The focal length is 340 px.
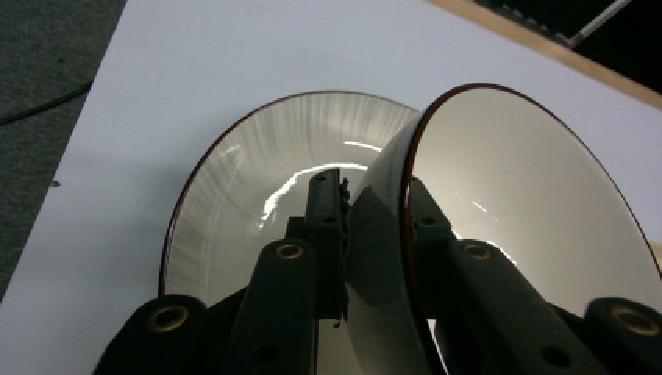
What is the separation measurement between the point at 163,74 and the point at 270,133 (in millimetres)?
67

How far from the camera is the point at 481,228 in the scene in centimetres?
17.1

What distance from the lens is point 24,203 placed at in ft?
2.19

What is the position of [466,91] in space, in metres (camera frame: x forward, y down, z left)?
(0.110, -0.031, -0.044)

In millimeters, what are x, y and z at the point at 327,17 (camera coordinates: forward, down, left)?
(243, -122, 3)

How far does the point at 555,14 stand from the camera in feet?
7.19

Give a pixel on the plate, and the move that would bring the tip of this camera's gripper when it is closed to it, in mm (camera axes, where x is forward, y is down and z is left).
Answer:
(234, 203), offset (23, -1, 48)

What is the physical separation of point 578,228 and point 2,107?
102.1 cm

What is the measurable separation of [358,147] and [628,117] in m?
0.43

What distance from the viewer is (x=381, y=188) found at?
0.09m

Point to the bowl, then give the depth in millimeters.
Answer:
[516, 180], 160 millimeters

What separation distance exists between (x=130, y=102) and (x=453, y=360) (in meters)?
0.16

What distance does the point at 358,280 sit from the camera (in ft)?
0.27

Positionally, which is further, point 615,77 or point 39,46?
point 39,46

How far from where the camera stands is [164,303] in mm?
60

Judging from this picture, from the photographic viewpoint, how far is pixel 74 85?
2.674 ft

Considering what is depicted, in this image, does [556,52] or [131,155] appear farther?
[556,52]

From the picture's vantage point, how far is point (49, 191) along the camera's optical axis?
12.2cm

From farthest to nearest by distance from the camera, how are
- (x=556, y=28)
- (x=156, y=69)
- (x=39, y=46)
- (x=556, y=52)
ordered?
(x=556, y=28), (x=39, y=46), (x=556, y=52), (x=156, y=69)
